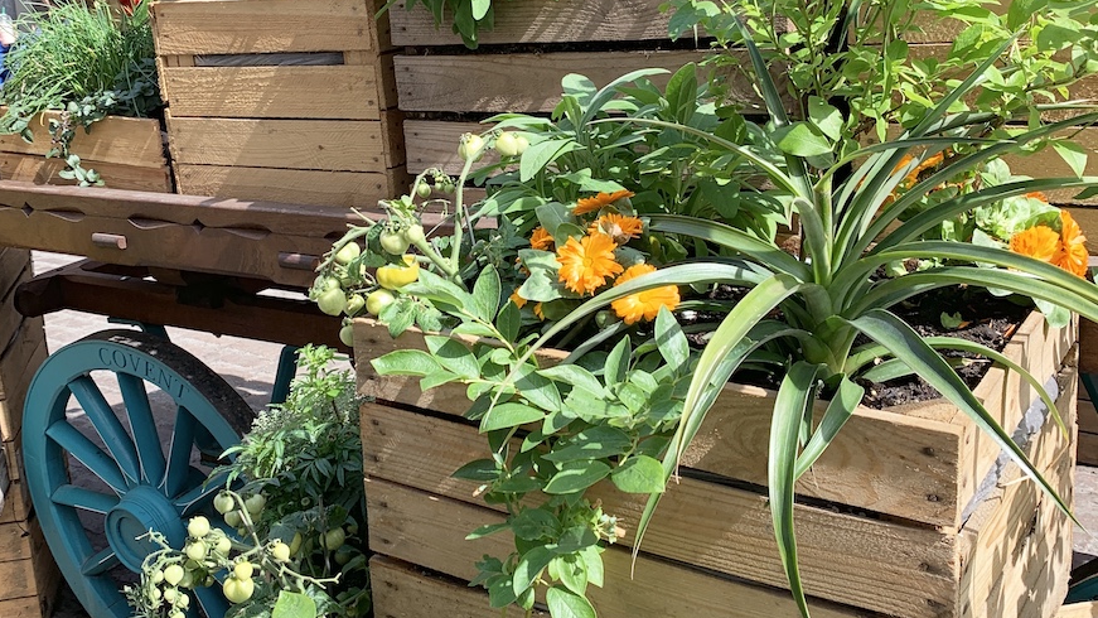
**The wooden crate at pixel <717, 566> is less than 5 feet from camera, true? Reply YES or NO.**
NO

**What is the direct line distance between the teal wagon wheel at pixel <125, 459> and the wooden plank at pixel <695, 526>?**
Roughly 6.2 feet

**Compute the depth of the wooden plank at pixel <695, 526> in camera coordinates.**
Roughly 6.5 feet

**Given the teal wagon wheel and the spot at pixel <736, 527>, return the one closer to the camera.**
The spot at pixel <736, 527>

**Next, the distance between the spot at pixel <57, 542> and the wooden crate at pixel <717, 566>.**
Roughly 6.9 feet

